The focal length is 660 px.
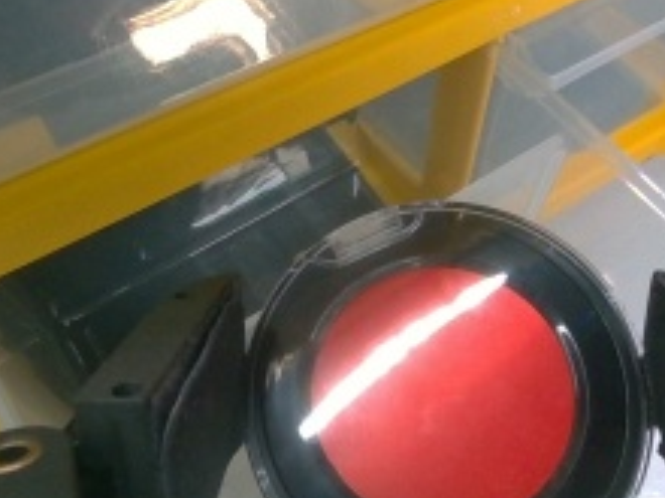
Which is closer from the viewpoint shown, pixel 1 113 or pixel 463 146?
pixel 1 113

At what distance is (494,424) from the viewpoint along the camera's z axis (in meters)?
0.08

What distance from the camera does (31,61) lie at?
9.7 centimetres

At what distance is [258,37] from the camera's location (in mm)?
113

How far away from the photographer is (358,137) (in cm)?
23.0

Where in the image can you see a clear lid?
(442, 415)

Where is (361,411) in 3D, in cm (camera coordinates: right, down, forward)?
(0.4, 2.1, 8.4)

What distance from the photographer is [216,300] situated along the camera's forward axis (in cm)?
9.1

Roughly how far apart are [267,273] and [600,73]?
123 millimetres

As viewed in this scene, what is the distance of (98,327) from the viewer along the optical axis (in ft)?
0.66

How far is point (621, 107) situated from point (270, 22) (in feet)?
0.52

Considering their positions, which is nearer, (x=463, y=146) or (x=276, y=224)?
(x=463, y=146)

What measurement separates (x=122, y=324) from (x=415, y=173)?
0.10 meters

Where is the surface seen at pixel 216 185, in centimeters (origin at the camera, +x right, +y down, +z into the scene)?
(-3.9, -2.2, 23.0)

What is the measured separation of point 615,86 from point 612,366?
0.15 m

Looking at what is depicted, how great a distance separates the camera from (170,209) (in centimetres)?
22.6

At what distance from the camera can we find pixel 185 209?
22.6 centimetres
